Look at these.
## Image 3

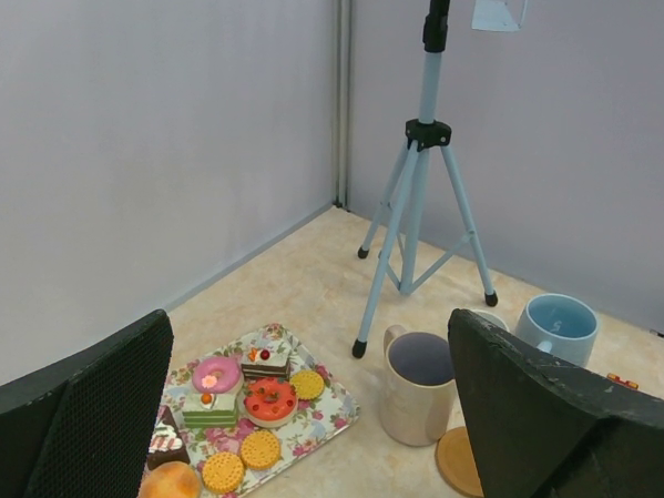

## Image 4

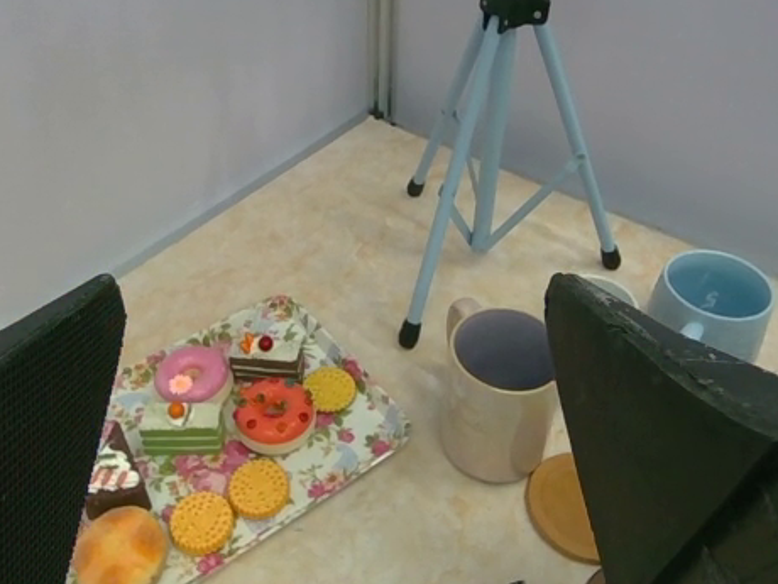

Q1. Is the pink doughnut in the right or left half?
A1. left

